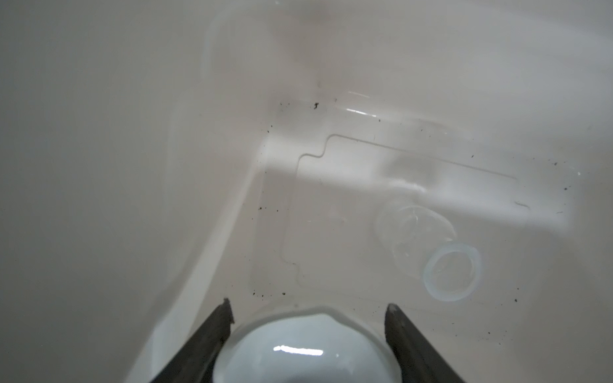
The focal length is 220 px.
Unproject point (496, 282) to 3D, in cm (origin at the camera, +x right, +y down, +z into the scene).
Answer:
(18.2, 8.1, 21.1)

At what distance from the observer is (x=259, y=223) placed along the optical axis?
0.673 ft

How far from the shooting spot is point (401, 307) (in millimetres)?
218

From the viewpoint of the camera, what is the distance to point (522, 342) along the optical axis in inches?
8.86

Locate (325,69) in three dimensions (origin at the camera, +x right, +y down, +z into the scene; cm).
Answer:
(1.5, -9.1, 17.7)

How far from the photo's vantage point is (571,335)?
223 millimetres

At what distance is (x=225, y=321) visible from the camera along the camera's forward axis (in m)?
0.087

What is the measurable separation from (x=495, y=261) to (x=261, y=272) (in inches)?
8.73

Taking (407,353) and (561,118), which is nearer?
(407,353)

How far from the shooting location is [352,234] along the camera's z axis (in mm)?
204

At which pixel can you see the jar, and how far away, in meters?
(414, 234), 0.203 meters

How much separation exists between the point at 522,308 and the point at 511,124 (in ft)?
0.553

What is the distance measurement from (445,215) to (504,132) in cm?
7.8

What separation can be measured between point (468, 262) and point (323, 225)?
141mm

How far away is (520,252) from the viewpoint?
0.669ft

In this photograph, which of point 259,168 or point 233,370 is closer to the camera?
point 233,370

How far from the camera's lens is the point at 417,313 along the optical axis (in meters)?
0.219

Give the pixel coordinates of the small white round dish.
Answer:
(306, 351)

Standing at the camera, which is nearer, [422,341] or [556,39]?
[422,341]
